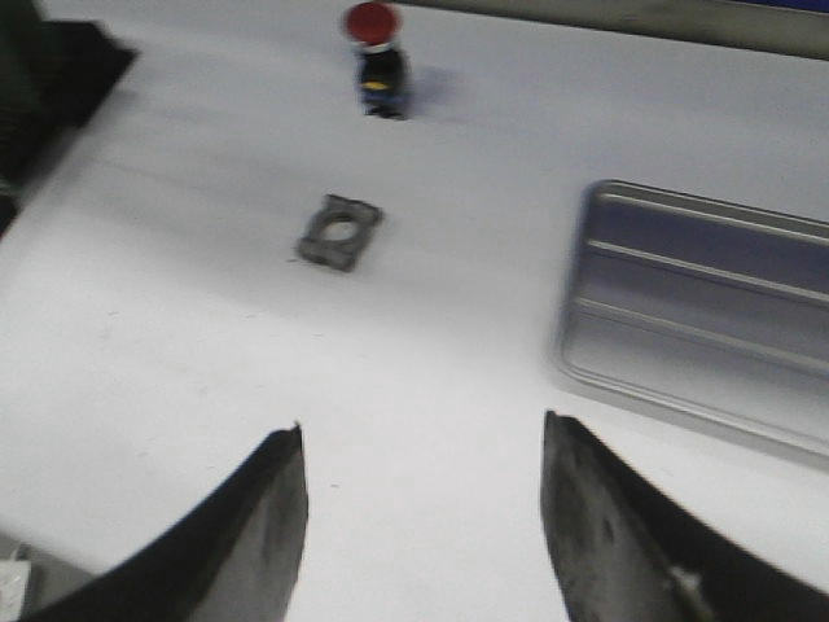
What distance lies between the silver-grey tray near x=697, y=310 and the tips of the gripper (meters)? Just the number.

0.312

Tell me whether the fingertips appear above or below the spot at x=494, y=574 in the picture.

above

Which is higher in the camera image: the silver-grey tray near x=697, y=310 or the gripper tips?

the silver-grey tray near x=697, y=310

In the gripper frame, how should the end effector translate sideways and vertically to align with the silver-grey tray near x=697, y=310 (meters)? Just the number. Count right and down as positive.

[0.165, 0.070]

